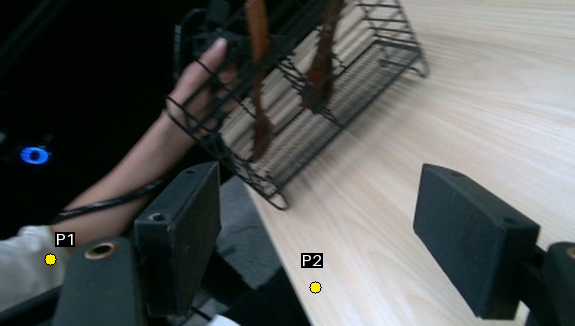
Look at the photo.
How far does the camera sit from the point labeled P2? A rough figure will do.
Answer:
~25 cm.
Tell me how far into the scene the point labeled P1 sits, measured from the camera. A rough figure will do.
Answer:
~39 cm.
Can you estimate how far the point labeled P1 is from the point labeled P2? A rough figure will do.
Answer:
~35 cm.
